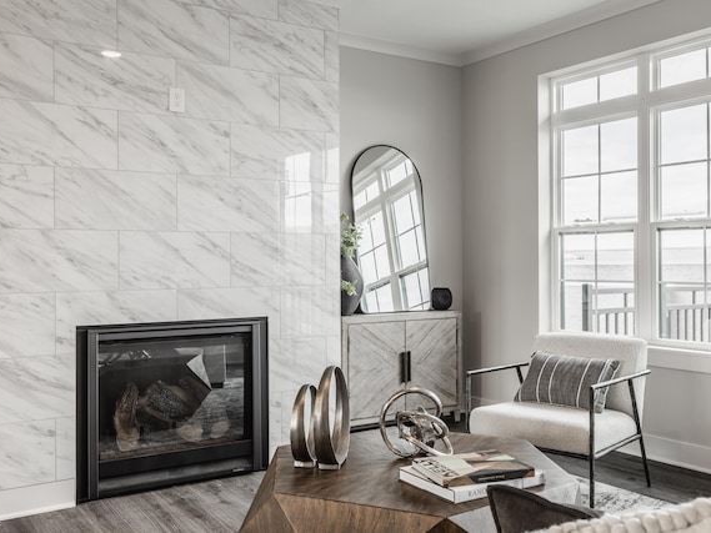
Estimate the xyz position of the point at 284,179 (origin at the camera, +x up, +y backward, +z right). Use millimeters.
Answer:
(497, -4015, -405)

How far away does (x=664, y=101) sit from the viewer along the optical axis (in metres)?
4.06

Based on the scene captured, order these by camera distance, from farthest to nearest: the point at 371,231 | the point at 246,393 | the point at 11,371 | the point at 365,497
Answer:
the point at 371,231, the point at 246,393, the point at 11,371, the point at 365,497

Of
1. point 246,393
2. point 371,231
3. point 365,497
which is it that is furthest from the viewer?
point 371,231

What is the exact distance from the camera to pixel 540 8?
432cm

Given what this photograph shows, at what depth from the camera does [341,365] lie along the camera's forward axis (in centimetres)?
444

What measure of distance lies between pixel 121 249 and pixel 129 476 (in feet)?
3.72

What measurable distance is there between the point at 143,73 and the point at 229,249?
100 cm

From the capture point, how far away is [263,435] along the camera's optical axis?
3858 millimetres

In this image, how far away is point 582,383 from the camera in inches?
141

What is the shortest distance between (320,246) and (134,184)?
112 cm

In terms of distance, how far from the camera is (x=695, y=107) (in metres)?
3.93

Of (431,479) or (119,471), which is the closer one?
(431,479)

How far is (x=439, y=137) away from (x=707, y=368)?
2508 millimetres

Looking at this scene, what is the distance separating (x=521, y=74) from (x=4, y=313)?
3561 mm

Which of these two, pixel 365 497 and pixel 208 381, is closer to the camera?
pixel 365 497

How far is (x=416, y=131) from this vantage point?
5.21 meters

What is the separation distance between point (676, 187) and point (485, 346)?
5.92ft

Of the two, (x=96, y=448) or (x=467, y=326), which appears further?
(x=467, y=326)

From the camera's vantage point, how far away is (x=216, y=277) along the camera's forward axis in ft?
12.4

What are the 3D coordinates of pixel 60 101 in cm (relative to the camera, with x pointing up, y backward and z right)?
(79, -337, -140)

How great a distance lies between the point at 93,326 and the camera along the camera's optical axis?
3424 millimetres

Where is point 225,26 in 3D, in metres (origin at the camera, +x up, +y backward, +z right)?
(1.30, -3.82, -0.70)
